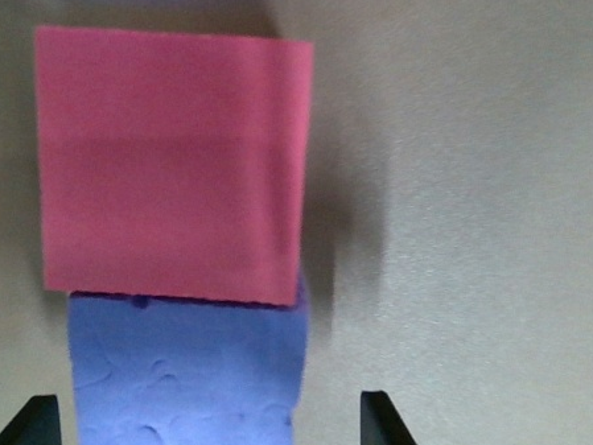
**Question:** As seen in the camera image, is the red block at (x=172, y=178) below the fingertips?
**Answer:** no

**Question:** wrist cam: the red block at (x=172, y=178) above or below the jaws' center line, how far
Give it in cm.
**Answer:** up by 7.3

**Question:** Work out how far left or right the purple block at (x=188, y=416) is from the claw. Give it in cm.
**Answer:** left by 0.4

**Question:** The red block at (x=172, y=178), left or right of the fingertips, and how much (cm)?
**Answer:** left by 0.5

